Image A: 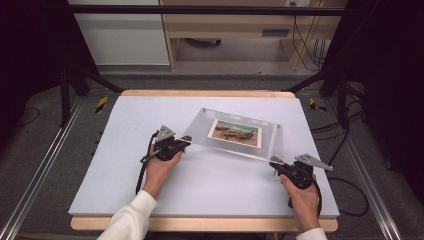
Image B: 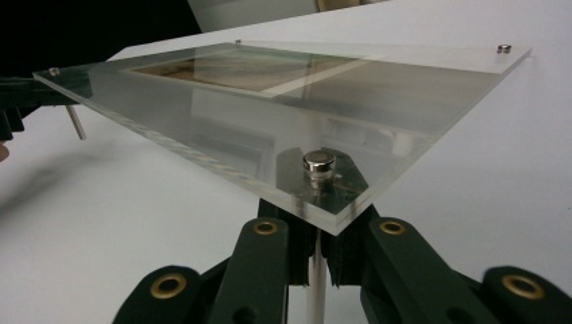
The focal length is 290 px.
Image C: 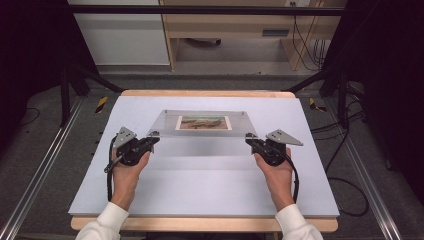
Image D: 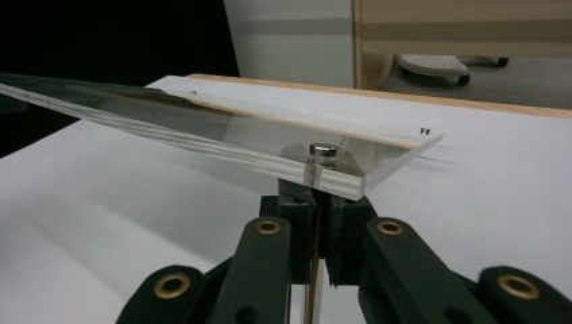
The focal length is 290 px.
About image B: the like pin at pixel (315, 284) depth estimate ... 8.8 cm
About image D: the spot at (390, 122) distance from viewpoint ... 33.9 cm
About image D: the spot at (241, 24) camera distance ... 141.1 cm
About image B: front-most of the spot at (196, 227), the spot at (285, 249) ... the spot at (285, 249)
